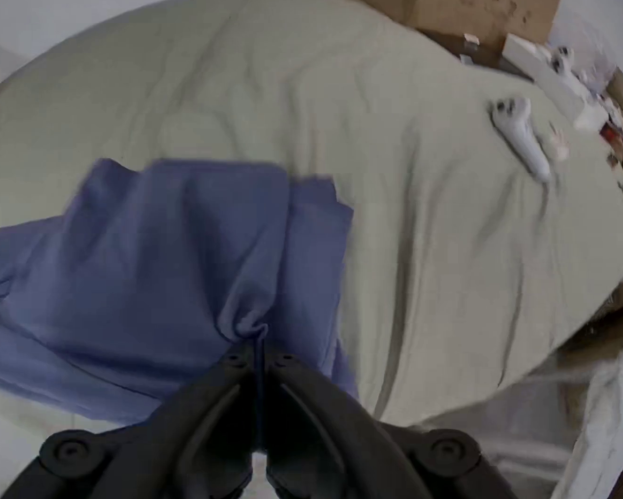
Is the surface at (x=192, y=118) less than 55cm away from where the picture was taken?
Yes
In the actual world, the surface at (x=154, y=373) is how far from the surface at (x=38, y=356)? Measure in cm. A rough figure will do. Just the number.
9
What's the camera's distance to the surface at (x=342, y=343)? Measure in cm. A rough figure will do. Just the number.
15
